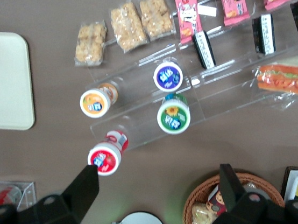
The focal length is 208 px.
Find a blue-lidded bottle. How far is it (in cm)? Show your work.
Location: (167, 76)
Edges: (157, 87), (179, 66)
Apparent size = √((179 - 157)² + (87 - 66)²) = 30 px
Actual size ≈ 5.7 cm
Distance from the camera = focal length × actual size / apparent size = 208 × 5.7 / 30 = 39.5 cm
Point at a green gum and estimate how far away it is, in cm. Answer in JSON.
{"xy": [174, 116], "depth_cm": 34.0}
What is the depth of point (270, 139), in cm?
59.1
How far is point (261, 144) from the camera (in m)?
0.594
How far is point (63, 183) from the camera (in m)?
0.631
